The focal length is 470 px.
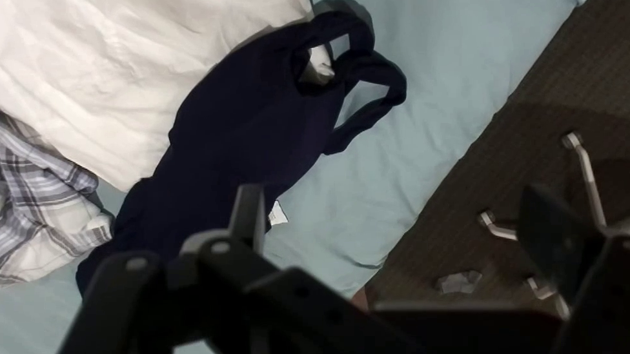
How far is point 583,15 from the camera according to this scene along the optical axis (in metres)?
1.31

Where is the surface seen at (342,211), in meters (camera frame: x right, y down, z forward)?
(0.035, 0.044, 0.613)

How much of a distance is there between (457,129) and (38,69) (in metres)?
0.45

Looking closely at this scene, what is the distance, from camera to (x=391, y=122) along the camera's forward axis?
1.796 ft

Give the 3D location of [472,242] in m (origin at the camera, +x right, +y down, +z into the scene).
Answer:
(0.566, 0.233, 1.724)

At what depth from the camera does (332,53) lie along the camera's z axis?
500 mm

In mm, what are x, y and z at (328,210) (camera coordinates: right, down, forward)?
(18, 43, 611)

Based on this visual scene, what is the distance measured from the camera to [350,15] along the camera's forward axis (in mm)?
448

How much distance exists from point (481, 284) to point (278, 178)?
154.7 cm

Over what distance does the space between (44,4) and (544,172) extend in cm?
152.3

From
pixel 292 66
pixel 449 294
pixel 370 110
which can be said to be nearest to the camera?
pixel 292 66

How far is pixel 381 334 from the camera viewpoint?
0.08 meters

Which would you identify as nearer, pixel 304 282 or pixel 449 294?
pixel 304 282

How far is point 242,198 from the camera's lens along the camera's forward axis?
0.475 ft

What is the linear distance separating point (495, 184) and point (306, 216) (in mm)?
1154

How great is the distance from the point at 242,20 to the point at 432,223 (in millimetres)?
1376

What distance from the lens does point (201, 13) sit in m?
0.43

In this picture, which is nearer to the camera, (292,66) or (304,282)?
(304,282)

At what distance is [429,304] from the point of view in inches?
74.39

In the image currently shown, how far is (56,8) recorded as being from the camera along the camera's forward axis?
424mm

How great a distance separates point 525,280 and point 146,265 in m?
1.94

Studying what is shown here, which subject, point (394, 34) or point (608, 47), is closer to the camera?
point (394, 34)

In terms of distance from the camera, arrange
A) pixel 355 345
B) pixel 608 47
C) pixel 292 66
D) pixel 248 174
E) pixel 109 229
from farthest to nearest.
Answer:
pixel 608 47, pixel 109 229, pixel 248 174, pixel 292 66, pixel 355 345
